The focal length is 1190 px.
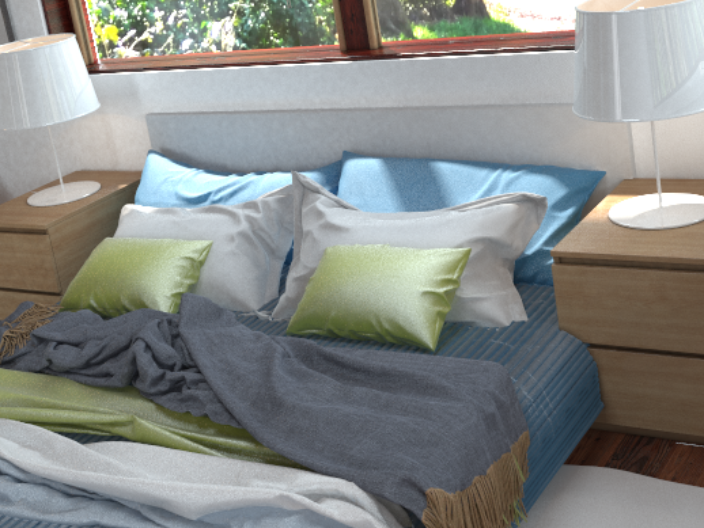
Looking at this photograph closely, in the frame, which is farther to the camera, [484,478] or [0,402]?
[0,402]

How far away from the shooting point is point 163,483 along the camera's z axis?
250 centimetres

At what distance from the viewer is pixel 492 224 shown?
335 centimetres

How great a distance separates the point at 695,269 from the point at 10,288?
8.26 ft

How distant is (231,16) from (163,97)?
1.34 feet

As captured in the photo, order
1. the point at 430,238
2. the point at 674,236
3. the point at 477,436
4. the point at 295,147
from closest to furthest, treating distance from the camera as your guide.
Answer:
the point at 477,436, the point at 674,236, the point at 430,238, the point at 295,147

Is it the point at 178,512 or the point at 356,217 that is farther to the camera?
the point at 356,217

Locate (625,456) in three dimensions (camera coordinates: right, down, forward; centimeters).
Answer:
(69, 48, 312)

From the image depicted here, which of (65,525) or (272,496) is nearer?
(272,496)

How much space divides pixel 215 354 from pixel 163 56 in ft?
6.26

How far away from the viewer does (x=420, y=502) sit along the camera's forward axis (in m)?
2.32

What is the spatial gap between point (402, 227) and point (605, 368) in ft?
2.22

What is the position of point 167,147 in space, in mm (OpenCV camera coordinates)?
(-700, -444, 4463)

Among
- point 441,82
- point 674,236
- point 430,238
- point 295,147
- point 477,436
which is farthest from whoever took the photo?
point 295,147

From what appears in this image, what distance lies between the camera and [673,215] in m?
3.18

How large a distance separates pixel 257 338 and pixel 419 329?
0.42 meters

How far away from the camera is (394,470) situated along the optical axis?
2.40 meters

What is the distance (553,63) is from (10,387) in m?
1.83

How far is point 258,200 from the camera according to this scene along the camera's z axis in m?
3.79

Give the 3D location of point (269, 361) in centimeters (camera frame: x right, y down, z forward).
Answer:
(-20, 23, 288)

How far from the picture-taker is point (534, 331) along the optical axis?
3.18 meters

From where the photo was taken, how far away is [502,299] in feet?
10.8

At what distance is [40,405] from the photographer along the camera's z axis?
3.04 m
